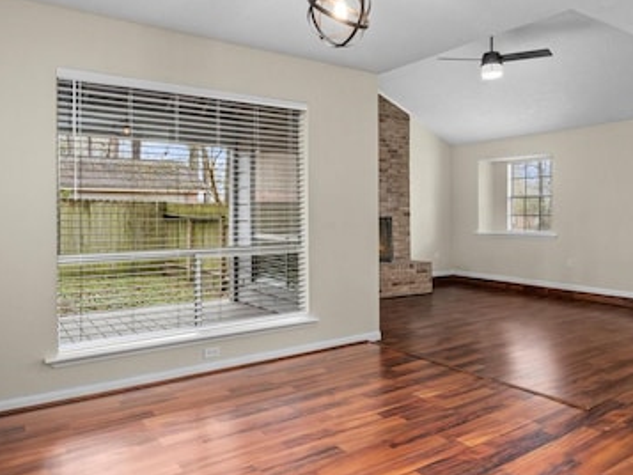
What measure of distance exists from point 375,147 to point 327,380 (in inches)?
83.7

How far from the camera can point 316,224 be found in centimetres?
447

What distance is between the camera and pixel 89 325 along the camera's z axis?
12.1ft

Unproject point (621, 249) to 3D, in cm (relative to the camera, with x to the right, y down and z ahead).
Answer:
(382, 14, 636)

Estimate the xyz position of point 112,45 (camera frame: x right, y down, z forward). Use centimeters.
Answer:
(-132, -127, 358)

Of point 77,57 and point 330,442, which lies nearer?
point 330,442

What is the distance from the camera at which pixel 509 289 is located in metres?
7.70

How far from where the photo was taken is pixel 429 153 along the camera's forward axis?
8.47 metres

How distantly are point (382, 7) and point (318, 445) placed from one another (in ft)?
8.41

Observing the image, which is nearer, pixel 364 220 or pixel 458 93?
pixel 364 220

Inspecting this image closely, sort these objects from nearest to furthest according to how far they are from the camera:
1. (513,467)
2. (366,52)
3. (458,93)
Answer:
(513,467) → (366,52) → (458,93)

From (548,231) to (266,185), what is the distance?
4850mm

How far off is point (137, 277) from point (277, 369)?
119cm

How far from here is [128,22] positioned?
3.63m

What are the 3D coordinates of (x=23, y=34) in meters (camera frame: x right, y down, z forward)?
(-1.72, -1.21, 3.30)

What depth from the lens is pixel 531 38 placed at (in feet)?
16.4

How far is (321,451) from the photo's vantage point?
2652 mm

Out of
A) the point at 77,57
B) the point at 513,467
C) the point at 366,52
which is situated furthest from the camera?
the point at 366,52

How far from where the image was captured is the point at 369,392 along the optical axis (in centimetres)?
346

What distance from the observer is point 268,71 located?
420 cm

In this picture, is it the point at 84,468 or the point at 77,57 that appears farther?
the point at 77,57

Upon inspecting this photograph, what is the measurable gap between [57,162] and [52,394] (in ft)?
4.66

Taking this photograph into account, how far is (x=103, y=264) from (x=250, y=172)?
4.07 feet
